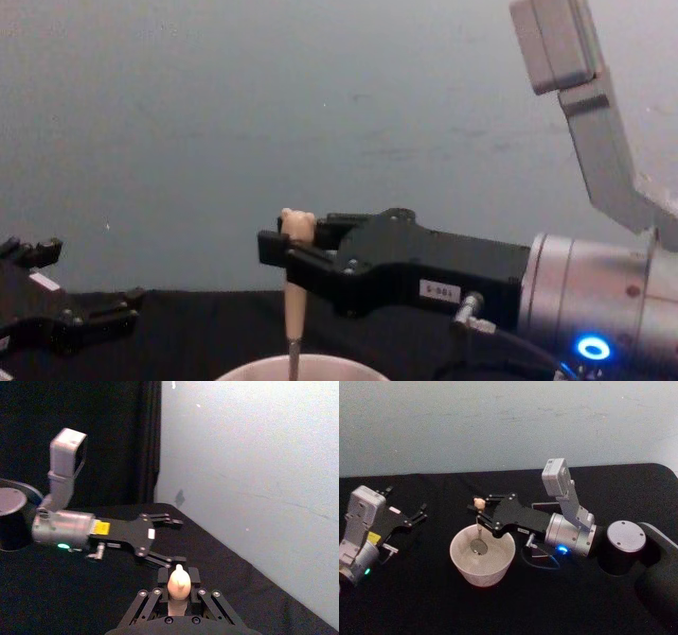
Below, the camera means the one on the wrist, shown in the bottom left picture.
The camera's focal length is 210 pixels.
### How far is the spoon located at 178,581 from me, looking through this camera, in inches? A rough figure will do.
5 in

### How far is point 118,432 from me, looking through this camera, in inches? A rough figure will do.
34 in

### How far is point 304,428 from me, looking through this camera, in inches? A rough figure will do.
15 in

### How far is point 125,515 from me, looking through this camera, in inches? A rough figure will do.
28 in

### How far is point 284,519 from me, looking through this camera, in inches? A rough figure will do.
17 in

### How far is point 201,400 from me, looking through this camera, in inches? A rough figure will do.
25 in

